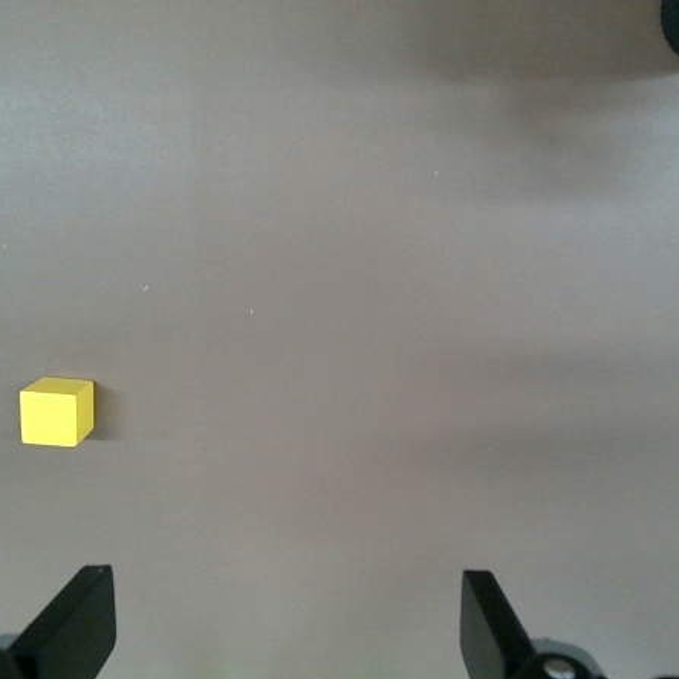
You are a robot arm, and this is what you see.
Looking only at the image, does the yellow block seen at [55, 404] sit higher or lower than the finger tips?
higher
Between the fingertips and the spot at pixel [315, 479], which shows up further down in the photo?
the fingertips
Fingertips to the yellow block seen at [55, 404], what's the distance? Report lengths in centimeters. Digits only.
43
